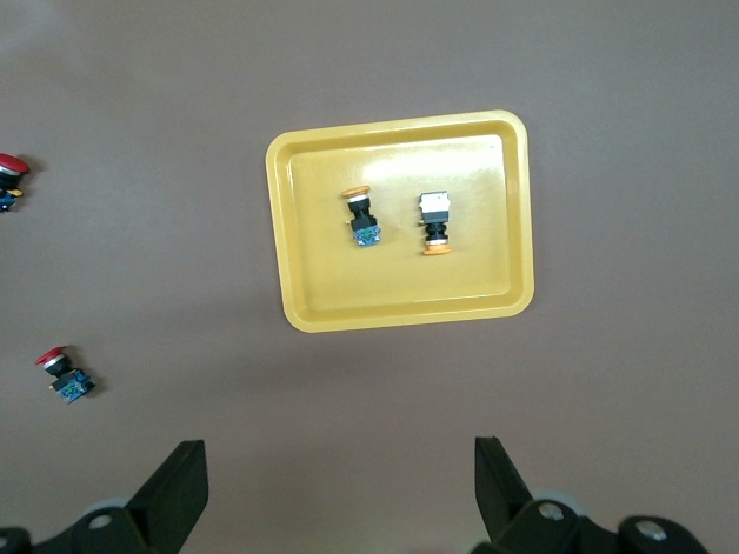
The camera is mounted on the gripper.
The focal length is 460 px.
Are the camera and the yellow tray near <508, 221> separated by more than 43 centimeters? Reply YES or NO. YES
How far would I have to move to get from the surface at <135, 24> to the yellow tray near <508, 221> in a straight line? ~56.0 centimeters
Can you tell how far the surface at <707, 516> is from the camera? ~65.0 centimeters
